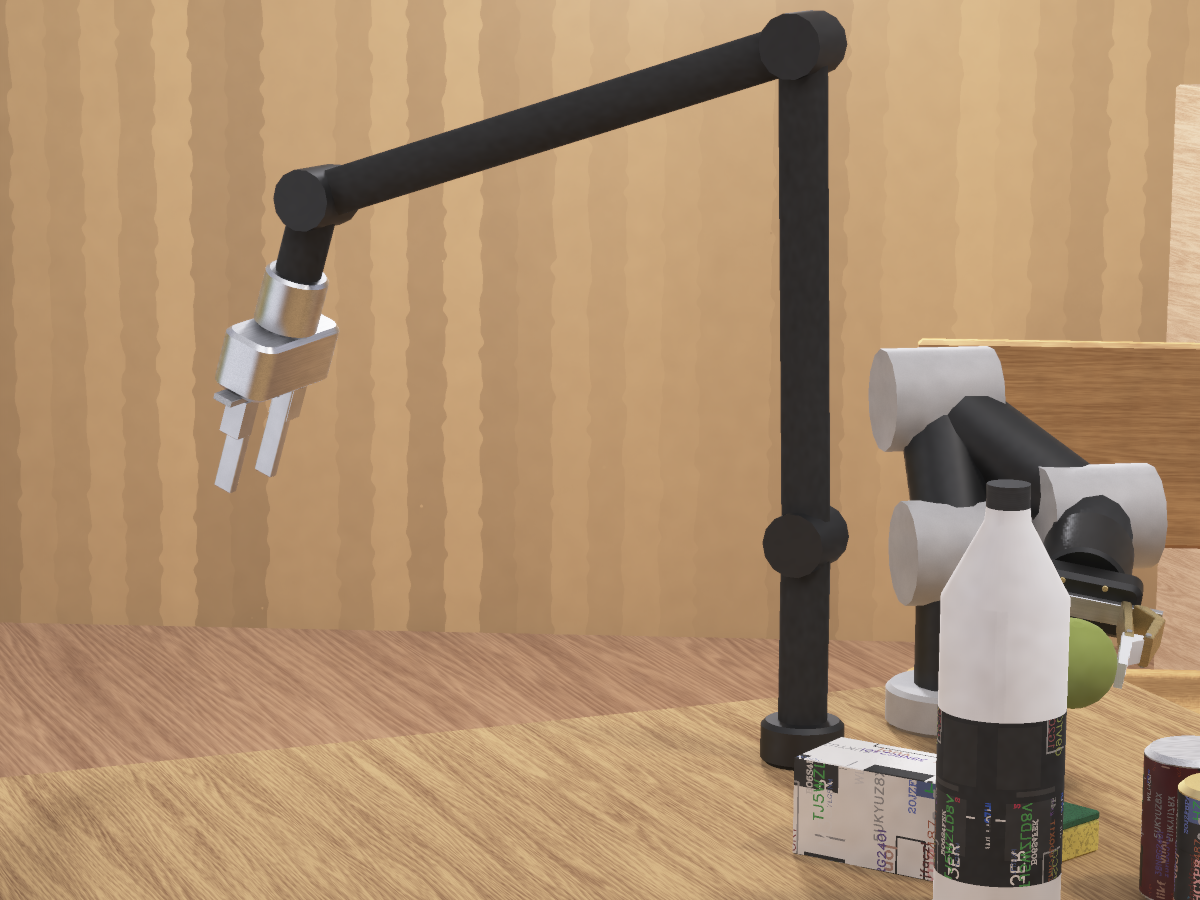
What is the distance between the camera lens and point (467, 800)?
8.603 feet

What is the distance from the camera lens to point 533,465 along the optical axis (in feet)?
19.709

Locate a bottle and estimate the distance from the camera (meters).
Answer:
(1002,712), 2.266 meters

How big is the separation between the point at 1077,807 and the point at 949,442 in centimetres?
42.6

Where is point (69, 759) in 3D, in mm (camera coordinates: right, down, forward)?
(-825, 481, 5233)

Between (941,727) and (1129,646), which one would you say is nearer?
(941,727)

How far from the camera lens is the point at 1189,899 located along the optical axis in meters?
2.241

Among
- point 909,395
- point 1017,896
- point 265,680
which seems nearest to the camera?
point 1017,896

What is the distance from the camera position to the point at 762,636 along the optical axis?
6.039 m

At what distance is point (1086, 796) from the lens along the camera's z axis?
2.645 m

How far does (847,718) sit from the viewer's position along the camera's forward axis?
2870 mm

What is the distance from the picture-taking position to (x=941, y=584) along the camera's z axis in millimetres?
2790

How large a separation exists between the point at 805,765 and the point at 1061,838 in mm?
234

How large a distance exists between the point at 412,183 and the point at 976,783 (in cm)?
77.8

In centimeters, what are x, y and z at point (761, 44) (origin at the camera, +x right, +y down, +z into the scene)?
(12.6, -31.6, 262.2)

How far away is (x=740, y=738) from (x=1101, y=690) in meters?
0.381

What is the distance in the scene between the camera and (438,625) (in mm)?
6072

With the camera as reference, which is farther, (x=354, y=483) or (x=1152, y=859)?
(x=354, y=483)
